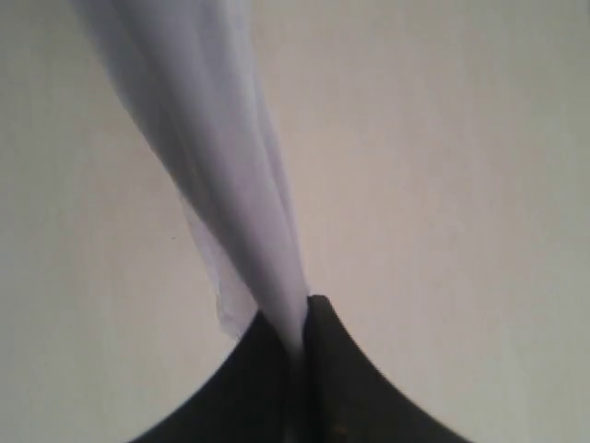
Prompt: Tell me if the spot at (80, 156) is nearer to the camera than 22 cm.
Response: No.

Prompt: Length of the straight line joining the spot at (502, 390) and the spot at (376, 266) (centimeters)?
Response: About 18.9 cm.

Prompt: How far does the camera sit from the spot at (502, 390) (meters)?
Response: About 0.448 m.

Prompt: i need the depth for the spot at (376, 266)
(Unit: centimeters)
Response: About 40.0 cm.

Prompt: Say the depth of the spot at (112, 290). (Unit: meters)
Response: About 0.337 m.

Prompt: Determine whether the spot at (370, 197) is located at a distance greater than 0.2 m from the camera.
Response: Yes.

